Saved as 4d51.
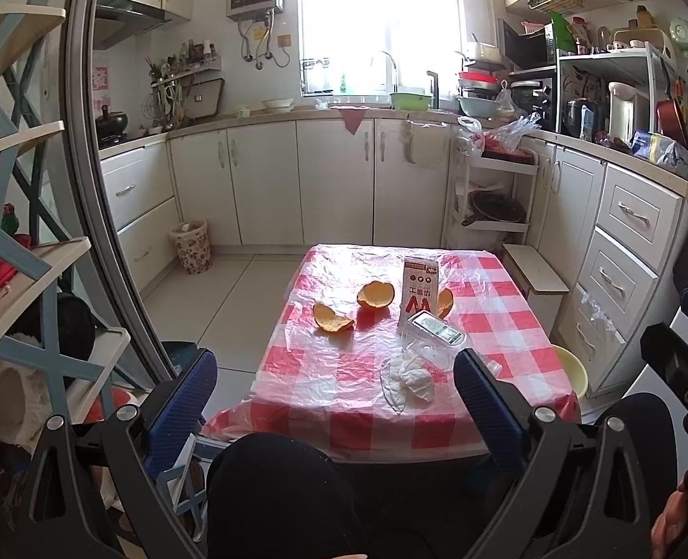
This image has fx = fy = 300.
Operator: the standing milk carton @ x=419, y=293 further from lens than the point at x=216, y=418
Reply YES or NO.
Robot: YES
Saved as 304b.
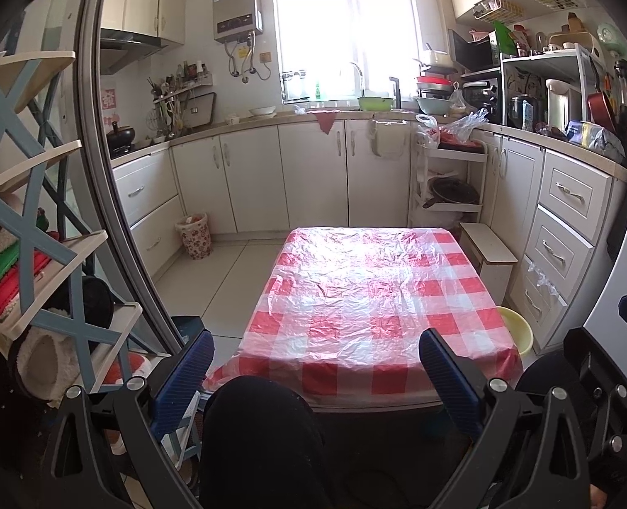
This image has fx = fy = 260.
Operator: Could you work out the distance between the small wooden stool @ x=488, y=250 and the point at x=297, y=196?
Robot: 1091 millimeters
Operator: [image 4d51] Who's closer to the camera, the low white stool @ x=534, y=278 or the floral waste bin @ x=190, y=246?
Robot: the low white stool
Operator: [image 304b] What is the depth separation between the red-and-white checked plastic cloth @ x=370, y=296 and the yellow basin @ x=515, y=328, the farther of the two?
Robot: 90 millimeters
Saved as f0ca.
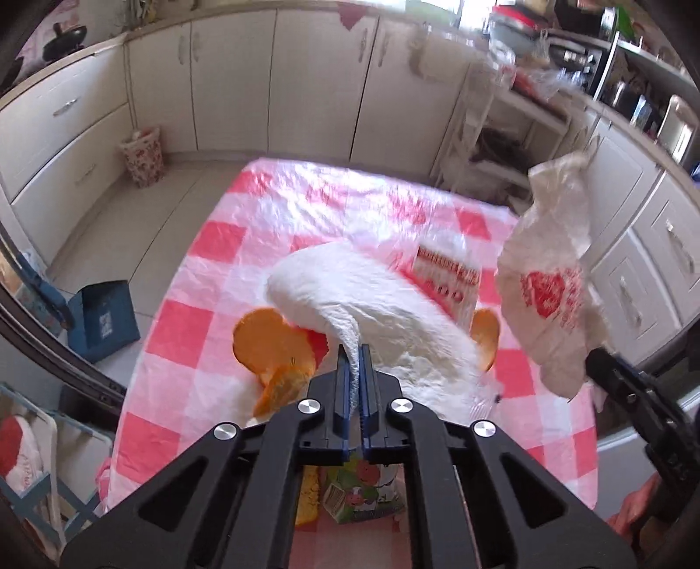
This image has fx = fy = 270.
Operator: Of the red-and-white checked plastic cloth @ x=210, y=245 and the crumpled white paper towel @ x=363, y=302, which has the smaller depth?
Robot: the crumpled white paper towel
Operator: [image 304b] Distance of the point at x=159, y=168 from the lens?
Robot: 1311 millimeters
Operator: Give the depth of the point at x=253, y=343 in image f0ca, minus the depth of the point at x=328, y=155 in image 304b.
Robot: -1181 millimeters
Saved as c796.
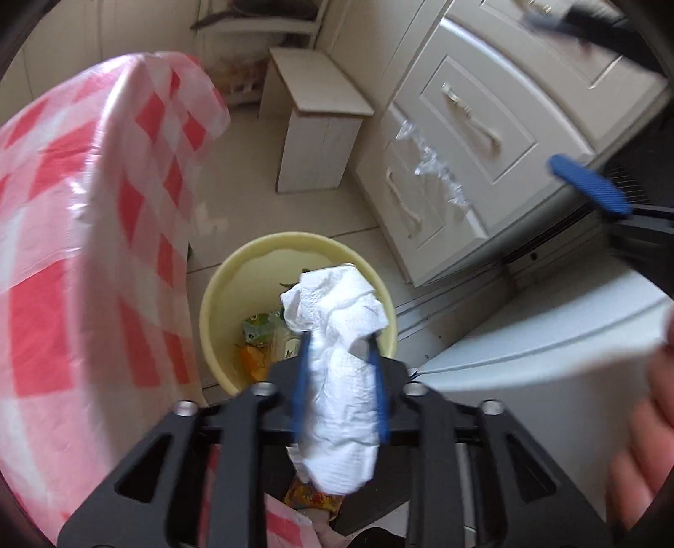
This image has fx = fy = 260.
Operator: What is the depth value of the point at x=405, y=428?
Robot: 63 millimeters
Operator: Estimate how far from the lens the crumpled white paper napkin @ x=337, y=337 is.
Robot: 99 millimeters
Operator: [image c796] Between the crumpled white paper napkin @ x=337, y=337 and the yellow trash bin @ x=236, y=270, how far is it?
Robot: 223 millimeters
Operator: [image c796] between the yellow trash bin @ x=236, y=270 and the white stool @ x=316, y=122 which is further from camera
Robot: the white stool
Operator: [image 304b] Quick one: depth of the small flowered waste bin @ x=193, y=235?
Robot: 1491 millimeters
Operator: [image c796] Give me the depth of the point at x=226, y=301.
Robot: 295 millimeters
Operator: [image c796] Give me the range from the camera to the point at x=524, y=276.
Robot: 760 millimeters
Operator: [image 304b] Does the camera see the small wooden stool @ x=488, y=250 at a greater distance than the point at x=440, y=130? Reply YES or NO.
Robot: NO
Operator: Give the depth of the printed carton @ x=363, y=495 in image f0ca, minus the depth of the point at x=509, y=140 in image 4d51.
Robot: -924 millimeters
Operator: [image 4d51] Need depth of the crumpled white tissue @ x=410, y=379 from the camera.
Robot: 380 millimeters
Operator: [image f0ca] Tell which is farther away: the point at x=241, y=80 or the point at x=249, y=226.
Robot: the point at x=241, y=80
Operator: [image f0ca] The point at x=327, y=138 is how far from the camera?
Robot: 1013 millimeters
